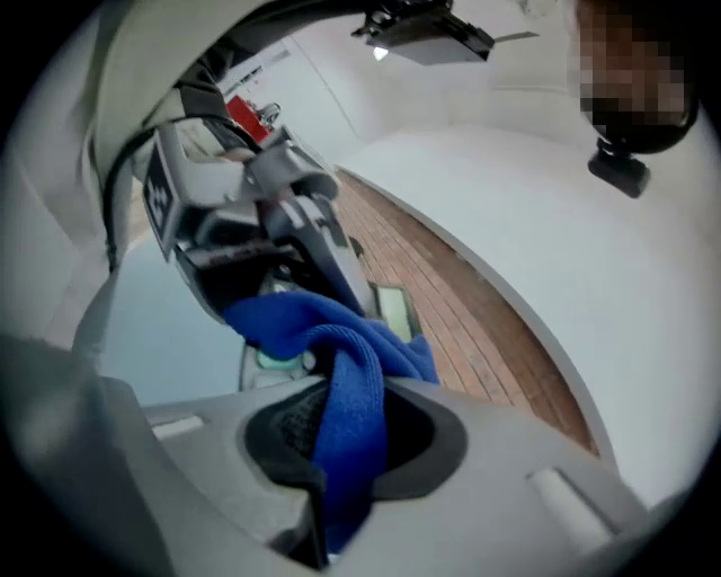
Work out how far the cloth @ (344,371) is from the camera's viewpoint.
Around 8.8 centimetres
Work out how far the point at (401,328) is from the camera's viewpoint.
Around 15.8 centimetres
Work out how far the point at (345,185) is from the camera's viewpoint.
Around 231.2 centimetres
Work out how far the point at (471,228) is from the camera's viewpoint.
Around 70.3 centimetres
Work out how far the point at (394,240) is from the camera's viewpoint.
Around 111.1 centimetres
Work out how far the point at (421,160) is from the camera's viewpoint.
Around 135.8 centimetres
